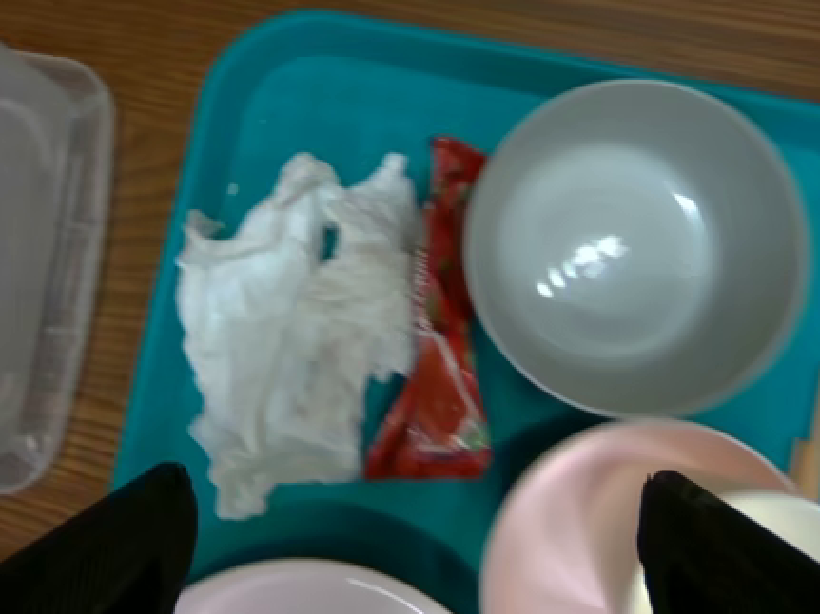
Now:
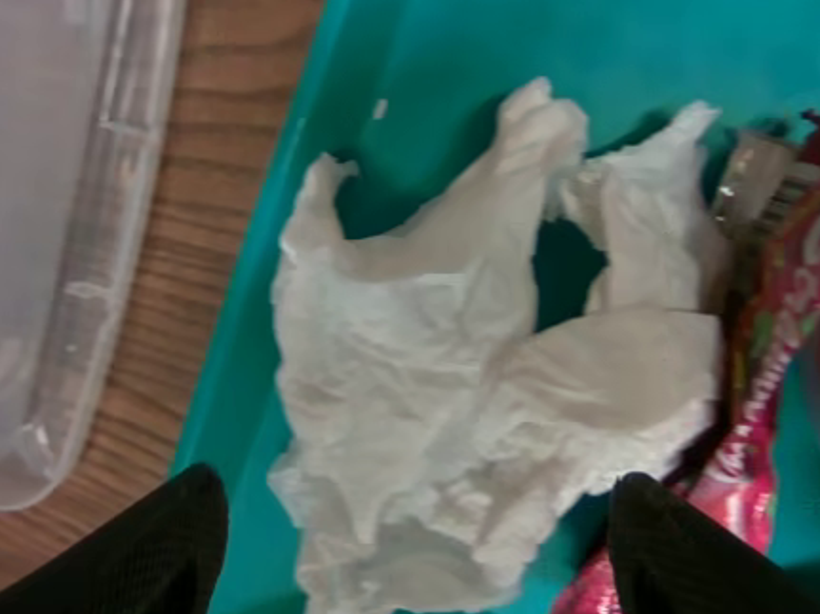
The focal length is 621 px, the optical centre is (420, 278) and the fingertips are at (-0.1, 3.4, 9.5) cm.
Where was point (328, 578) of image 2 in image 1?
[231, 477]
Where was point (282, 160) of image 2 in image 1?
[174, 229]
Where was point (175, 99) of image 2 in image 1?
[113, 204]
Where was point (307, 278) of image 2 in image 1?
[194, 281]
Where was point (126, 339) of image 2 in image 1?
[88, 362]
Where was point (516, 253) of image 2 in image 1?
[303, 242]
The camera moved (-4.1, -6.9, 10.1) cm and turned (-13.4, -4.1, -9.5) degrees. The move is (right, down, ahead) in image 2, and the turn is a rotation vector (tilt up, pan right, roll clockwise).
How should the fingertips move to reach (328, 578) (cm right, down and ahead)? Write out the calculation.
In image 1: (231, 477)
Lens distortion: small
Without the rotation = (231, 477) rotated by (13.4, 4.1, 9.5) degrees = (268, 296)
Parallax in y = 296 - 578 = -282 px
Pixels from centre = 296 - 278 = 18 px
Depth = (focal length * move down - pixels from centre * move ahead) / parallax = (621 * (-6.9) - 18 * 10.1) / (-282) = (-4284.9 - 181.8) / (-282) = -4466.7 / (-282) = 15.8 cm
Right of the camera = (x - centre x) * depth / focal length = (328 - 420) * 15.8 / 621 = -2.3 cm
Down from the camera = (y - centre y) * depth / focal length = (578 - 278) * 15.8 / 621 = 7.6 cm
Offset = (right, down, depth) - fingertips = (-2.3, 7.6, 15.8) - (-0.1, 3.4, 9.5) = (-2.2, 4.2, 6.3) cm
Would the fingertips close on that exact spot? no
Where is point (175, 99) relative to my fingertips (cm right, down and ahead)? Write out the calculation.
In image 1: (113, 204)
Lens distortion: small
Without the rotation = (113, 204) rotated by (13.4, 4.1, 9.5) degrees = (177, 6)
Parallax in y = 6 - 99 = -93 px
Pixels from centre = 6 - 278 = -272 px
Depth = (focal length * move down - pixels from centre * move ahead) / parallax = (621 * (-6.9) - (-272) * 10.1) / (-93) = (-4284.9 - (-2747.2)) / (-93) = -1537.7 / (-93) = 16.5 cm
Right of the camera = (x - centre x) * depth / focal length = (175 - 420) * 16.5 / 621 = -6.5 cm
Down from the camera = (y - centre y) * depth / focal length = (99 - 278) * 16.5 / 621 = -4.8 cm
Offset = (right, down, depth) - fingertips = (-6.5, -4.8, 16.5) - (-0.1, 3.4, 9.5) = (-6.4, -8.2, 7.0) cm
Would the fingertips close on that exact spot? no
